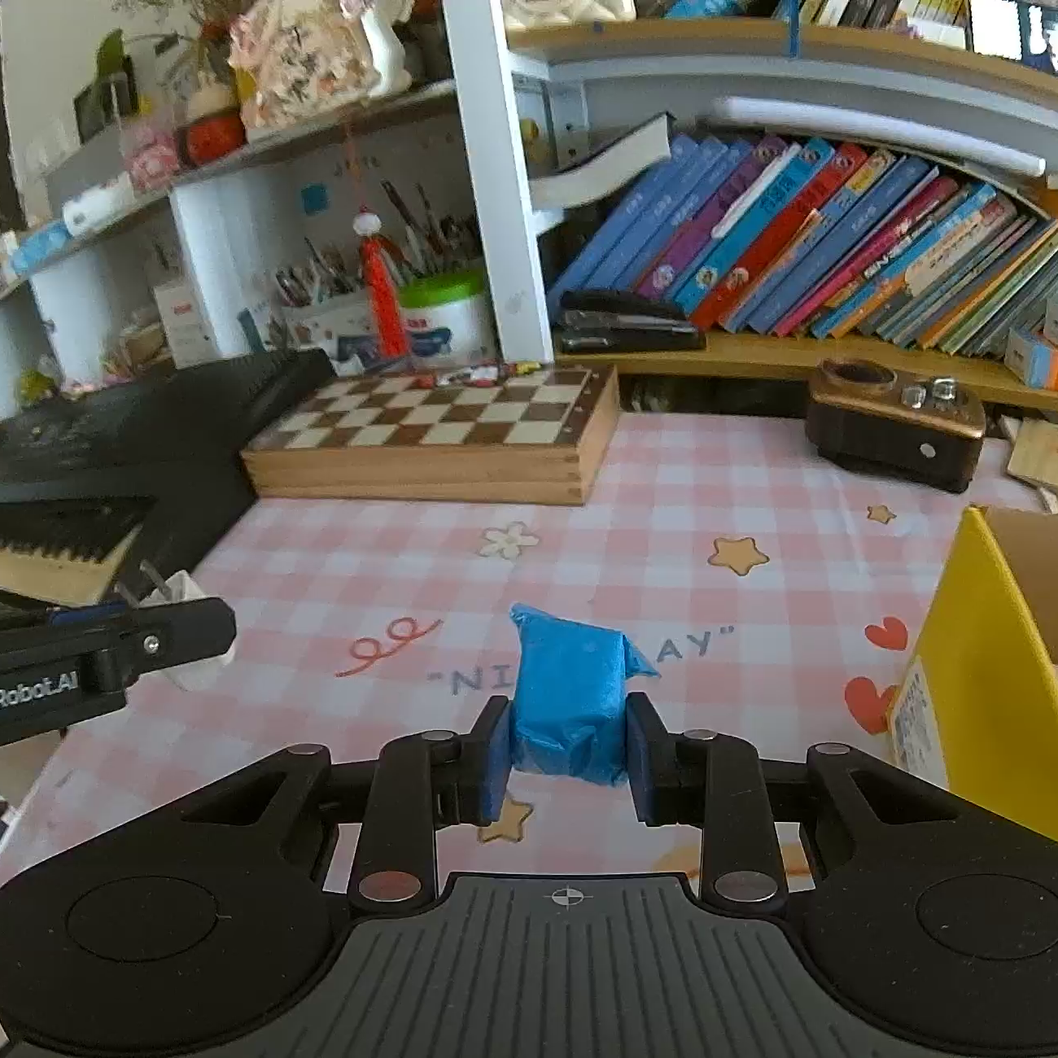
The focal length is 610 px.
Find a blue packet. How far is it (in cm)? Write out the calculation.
Location: (574, 670)
Edge pixels: (548, 774), (589, 625)
Size in pixels = √((589 − 548)² + (774 − 625)²) = 155 px
True size ≈ 3.6 cm
Distance = focal length × true size ÷ size in pixels = 610 × 3.6 ÷ 155 = 14.2 cm
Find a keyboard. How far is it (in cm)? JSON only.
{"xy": [90, 487], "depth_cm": 49.2}
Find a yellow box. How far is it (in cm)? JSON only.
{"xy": [1036, 592], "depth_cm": 18.3}
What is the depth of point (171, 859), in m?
0.05
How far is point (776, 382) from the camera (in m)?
0.49
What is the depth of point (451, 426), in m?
0.42
